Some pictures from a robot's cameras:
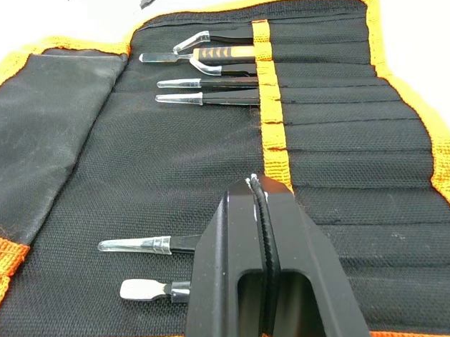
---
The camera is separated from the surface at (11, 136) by 13 centimetres.
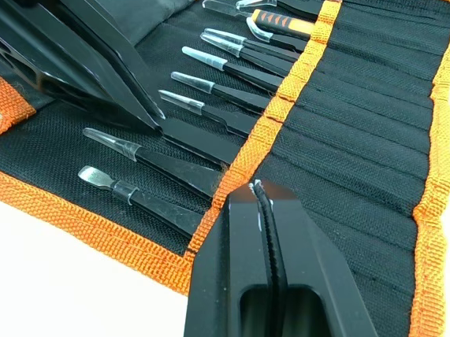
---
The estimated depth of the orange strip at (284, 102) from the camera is 13 centimetres.
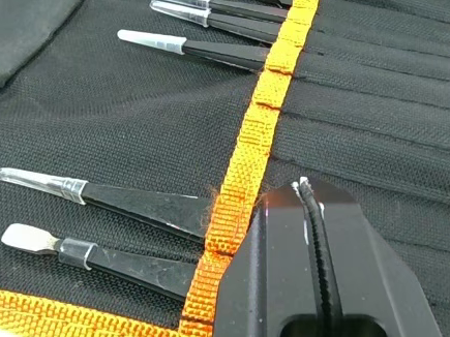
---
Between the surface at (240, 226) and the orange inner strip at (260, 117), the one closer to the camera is the surface at (240, 226).
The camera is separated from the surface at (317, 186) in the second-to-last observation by 11 centimetres.
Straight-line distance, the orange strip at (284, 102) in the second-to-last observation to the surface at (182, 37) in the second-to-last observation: 7 centimetres.
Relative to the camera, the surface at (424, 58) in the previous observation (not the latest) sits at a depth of 16 centimetres.
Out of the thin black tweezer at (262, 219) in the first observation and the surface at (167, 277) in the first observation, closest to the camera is the thin black tweezer at (262, 219) in the first observation.
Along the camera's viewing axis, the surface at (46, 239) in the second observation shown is 10 centimetres out.
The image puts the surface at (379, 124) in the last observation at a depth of 12 centimetres.
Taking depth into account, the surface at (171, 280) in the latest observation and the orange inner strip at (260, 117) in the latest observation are 5 centimetres apart.
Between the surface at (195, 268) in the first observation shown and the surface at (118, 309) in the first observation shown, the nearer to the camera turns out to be the surface at (195, 268) in the first observation shown.
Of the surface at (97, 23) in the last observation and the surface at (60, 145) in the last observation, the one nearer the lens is the surface at (60, 145) in the last observation.
